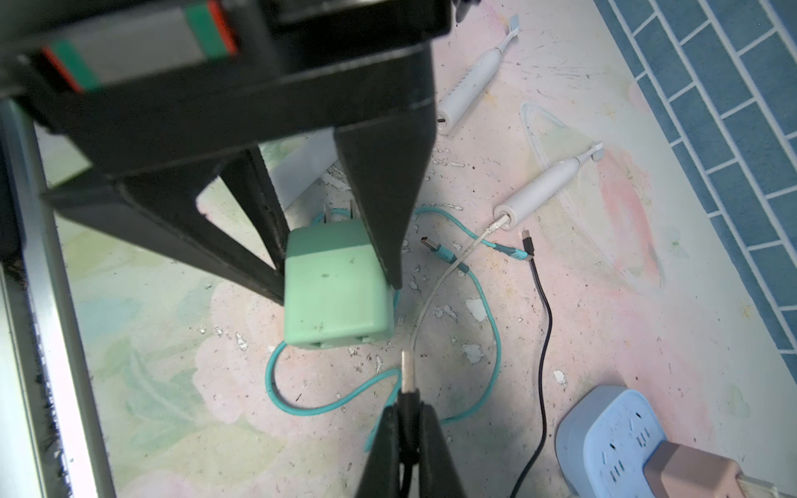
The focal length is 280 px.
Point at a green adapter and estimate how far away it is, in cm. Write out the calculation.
Pixel: (338, 293)
Edge pixels: (284, 285), (386, 282)
Apparent size = √((386 − 284)² + (285 − 282)²) = 102 px
True size ≈ 3.8 cm
Distance = focal length × true size / apparent size = 280 × 3.8 / 102 = 10.4 cm
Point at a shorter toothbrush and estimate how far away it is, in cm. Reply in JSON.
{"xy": [458, 101], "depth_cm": 28.6}
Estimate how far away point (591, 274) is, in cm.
31.0
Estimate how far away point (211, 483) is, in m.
0.157
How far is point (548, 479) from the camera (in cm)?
22.8
